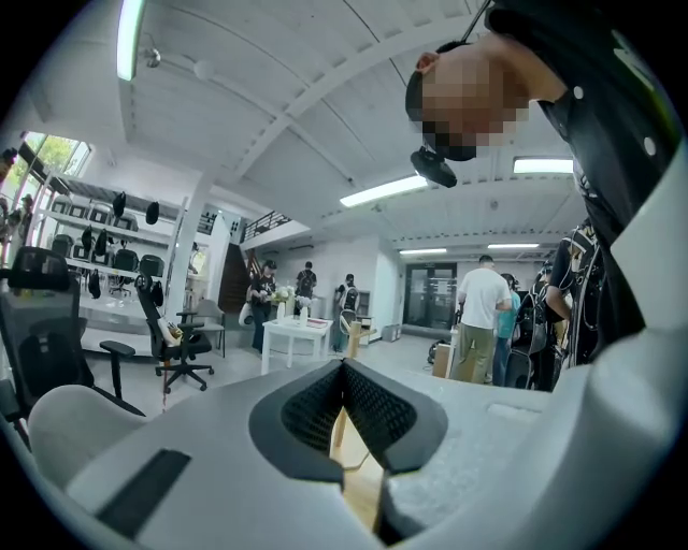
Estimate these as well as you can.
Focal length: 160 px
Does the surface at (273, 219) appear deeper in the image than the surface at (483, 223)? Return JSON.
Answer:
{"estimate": true}
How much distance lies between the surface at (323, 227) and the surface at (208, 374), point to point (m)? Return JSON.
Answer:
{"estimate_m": 3.48}
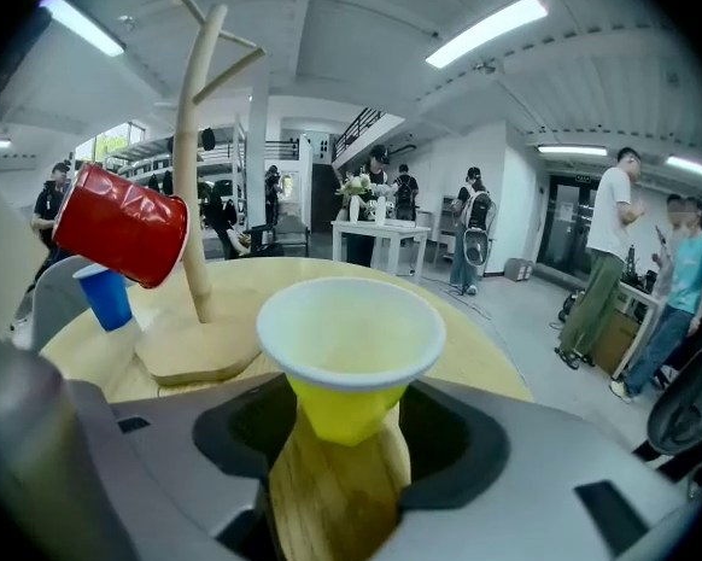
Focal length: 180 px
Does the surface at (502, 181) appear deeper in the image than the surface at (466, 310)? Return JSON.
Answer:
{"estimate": true}
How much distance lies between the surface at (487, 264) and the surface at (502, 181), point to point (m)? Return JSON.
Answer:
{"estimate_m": 1.47}
